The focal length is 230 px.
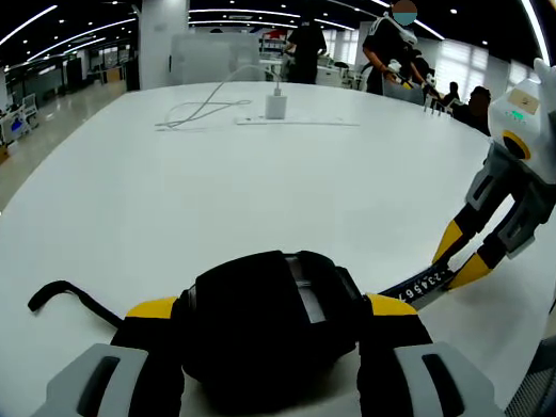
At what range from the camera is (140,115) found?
0.47 m

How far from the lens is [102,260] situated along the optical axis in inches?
6.09

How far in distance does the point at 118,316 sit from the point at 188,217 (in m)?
0.12

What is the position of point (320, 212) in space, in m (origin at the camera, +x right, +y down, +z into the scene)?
(0.046, 0.005, 0.240)

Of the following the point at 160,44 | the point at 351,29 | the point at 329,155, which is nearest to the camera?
the point at 329,155

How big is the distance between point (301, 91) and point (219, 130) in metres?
0.56

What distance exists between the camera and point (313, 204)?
0.25m

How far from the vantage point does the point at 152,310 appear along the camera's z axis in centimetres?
8.2

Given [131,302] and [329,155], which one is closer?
[131,302]

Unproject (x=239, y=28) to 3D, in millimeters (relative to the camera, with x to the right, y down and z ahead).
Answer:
(-1052, -4822, 4595)

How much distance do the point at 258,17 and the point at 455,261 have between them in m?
6.75

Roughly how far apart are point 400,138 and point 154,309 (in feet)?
1.95

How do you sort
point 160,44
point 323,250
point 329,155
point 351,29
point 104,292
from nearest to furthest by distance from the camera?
point 104,292 → point 323,250 → point 329,155 → point 160,44 → point 351,29

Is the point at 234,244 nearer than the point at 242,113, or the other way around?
the point at 234,244

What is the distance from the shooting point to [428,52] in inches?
149.06

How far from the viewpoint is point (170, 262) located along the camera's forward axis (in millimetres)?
169

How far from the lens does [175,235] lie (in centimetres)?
19.3

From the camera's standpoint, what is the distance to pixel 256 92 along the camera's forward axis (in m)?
0.72

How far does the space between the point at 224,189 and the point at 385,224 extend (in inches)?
7.39

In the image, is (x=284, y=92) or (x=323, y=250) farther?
(x=284, y=92)

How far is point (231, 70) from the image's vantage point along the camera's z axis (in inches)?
37.41

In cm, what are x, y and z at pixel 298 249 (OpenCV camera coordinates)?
(1.8, 3.6, 19.7)

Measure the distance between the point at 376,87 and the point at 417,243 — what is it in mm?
1394
